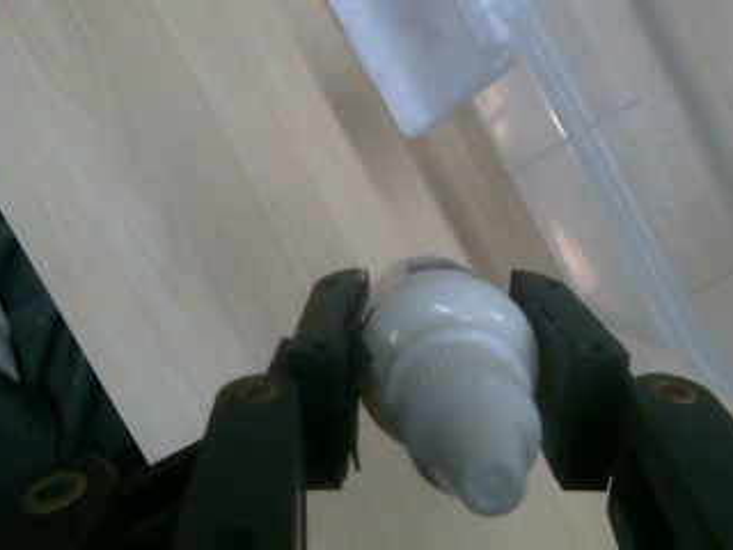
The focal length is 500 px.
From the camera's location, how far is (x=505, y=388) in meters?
0.068

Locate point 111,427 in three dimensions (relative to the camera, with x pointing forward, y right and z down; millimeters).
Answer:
(346, -173, 104)

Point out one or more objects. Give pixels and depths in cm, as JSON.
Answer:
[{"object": "small white bottle", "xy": [454, 367], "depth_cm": 7.2}]

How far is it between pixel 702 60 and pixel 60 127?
0.294 metres

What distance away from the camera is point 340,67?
0.224 metres

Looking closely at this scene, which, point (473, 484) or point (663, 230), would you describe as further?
point (663, 230)

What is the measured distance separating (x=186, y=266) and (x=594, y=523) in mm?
236

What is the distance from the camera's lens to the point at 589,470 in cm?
7.5

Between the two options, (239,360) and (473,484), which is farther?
(239,360)

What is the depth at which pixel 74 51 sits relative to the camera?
0.743ft

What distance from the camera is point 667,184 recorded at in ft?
0.742

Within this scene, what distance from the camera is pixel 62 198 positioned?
0.233 metres

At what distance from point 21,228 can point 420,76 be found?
0.195m

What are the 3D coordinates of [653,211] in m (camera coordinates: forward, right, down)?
(0.228, 0.136, -0.030)

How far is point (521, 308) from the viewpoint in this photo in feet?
0.311

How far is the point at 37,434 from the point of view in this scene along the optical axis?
1.029 feet

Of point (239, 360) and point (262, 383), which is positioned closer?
point (262, 383)

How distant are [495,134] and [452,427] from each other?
0.615 feet
